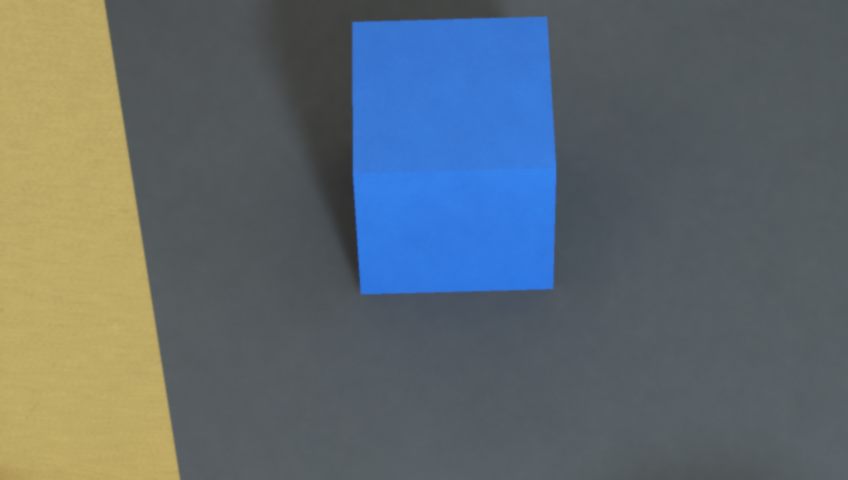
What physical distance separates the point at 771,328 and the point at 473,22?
0.096 metres

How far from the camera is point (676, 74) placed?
0.684 metres

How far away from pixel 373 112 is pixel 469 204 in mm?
29

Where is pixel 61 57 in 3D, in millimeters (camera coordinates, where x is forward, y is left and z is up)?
(1926, 246, 124)

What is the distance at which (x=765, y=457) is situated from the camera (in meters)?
0.617

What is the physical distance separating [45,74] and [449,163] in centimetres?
133.4

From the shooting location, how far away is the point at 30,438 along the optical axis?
173.7 cm

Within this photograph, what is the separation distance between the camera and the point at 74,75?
1.915 m

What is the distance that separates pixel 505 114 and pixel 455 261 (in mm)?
38

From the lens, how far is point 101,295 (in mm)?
1802

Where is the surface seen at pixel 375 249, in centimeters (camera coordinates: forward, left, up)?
(63.3, 1.1, -0.2)

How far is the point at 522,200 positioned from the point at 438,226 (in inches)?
0.80

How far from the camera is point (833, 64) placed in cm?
68.5

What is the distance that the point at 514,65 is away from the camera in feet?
2.064

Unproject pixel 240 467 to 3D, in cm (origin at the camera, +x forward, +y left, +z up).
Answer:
(61.8, 4.0, -5.0)

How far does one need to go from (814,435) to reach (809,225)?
0.191 ft

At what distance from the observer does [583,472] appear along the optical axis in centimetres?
61.5

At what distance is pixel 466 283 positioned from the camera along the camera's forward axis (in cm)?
64.3
